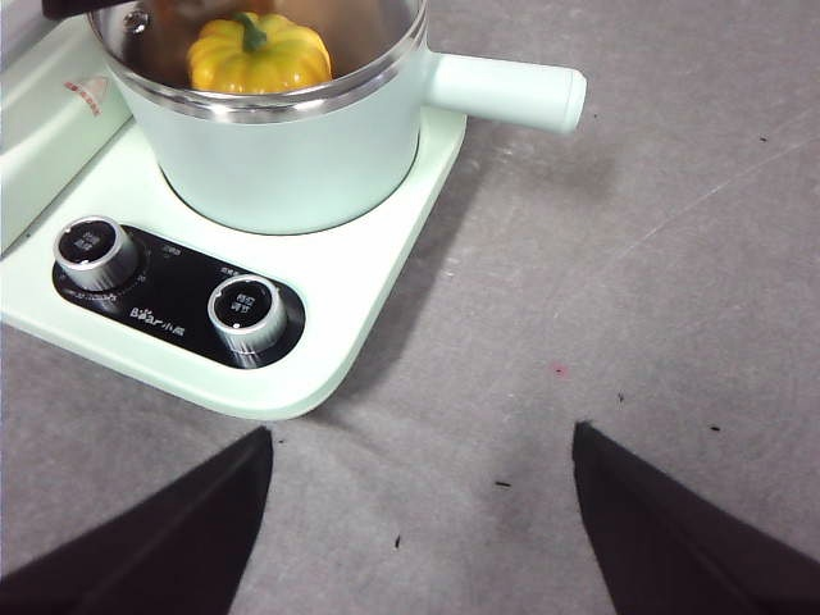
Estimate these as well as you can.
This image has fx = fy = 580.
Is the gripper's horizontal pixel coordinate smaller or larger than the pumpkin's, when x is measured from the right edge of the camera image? smaller
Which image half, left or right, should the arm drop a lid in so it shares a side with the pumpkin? left
